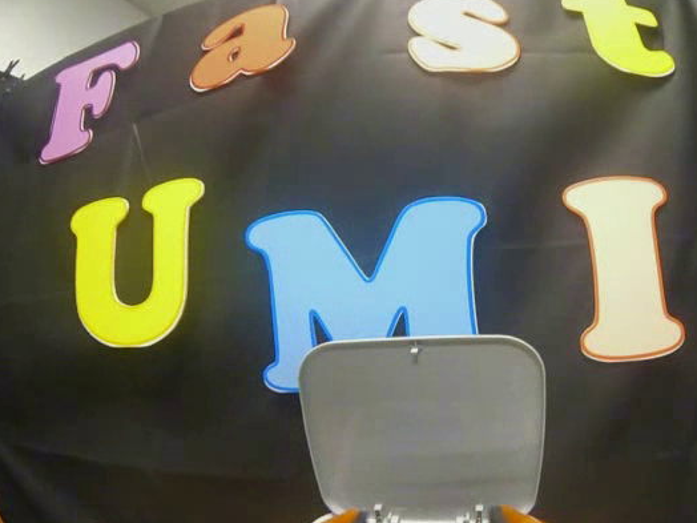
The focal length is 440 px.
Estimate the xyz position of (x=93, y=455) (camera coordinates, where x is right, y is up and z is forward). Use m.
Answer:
(-0.503, -0.368, 0.617)

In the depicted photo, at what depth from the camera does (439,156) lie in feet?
1.92

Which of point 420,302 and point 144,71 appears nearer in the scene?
point 420,302

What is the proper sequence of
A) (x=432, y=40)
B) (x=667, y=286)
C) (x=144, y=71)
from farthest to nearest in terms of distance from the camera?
(x=144, y=71)
(x=432, y=40)
(x=667, y=286)

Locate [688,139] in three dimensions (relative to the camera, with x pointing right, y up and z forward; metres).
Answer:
(0.518, 0.259, 0.501)

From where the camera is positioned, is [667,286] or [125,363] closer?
[667,286]

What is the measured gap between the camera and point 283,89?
25.93 inches

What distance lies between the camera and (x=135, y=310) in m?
0.64

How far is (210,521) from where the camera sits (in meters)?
0.57

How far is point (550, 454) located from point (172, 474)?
60.4cm

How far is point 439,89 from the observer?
0.60 metres

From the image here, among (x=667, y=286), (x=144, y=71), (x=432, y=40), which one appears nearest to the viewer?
(x=667, y=286)

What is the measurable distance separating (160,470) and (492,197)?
71.6cm

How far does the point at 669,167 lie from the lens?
0.50 meters

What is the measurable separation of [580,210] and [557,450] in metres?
0.38

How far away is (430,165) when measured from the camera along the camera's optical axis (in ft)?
1.92

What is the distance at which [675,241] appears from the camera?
1.589 feet

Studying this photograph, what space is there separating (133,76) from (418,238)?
2.389ft

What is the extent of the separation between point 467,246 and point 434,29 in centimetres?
44.5

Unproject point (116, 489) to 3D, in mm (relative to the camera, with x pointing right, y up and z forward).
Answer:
(-463, -438, 603)

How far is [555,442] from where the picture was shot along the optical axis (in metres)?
0.48

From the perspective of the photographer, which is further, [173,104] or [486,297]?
[173,104]

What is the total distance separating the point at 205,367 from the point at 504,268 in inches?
18.23
